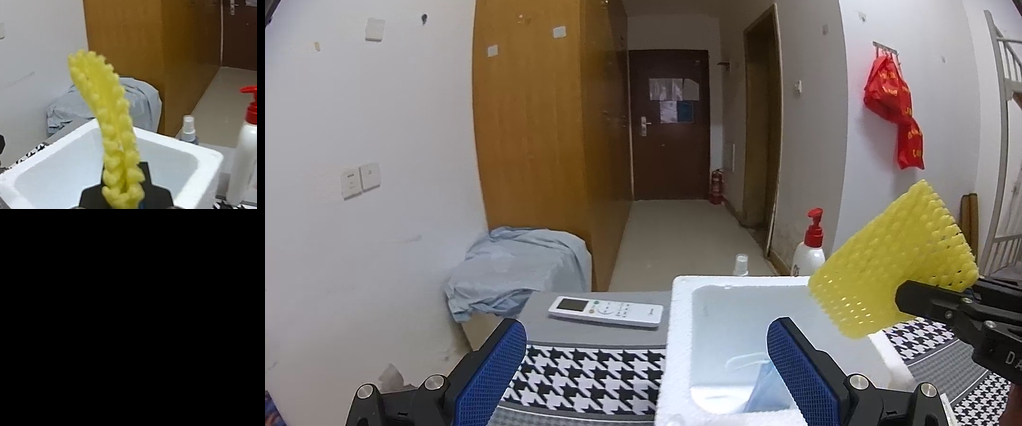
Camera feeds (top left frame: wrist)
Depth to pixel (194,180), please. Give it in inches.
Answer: 7.6 inches
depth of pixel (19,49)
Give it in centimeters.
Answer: 115.8 centimeters
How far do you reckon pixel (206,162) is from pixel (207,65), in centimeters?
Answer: 262.2 centimeters
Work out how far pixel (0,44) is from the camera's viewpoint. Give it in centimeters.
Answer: 104.1 centimeters
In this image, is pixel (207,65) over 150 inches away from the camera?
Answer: no
